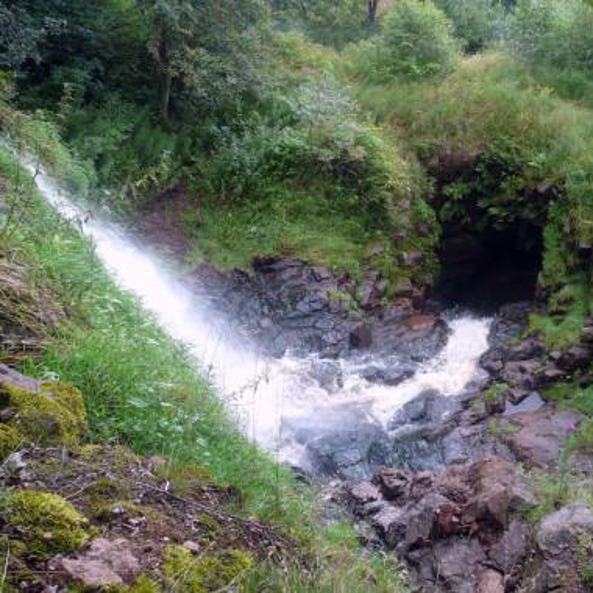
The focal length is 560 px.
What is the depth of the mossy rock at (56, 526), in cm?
206.1
